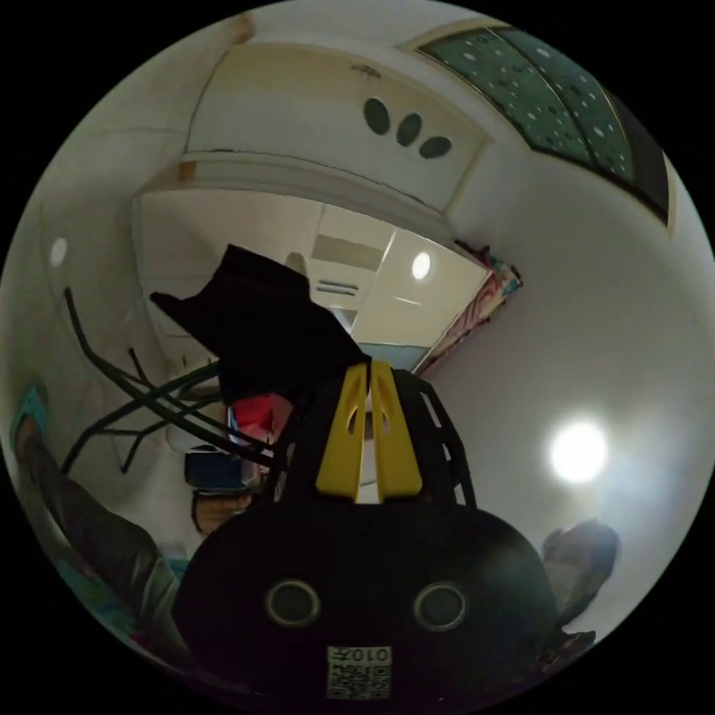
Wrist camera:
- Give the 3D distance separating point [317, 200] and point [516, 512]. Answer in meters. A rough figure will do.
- 4.2m.
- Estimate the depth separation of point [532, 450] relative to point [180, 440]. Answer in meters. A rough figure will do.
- 0.5m.
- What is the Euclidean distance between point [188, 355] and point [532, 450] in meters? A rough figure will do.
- 4.0m.
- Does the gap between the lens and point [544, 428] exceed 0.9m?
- Yes.
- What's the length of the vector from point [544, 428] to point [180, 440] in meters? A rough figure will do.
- 4.0m.
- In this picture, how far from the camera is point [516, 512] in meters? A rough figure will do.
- 2.1m.
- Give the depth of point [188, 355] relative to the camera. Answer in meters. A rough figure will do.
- 1.6m.
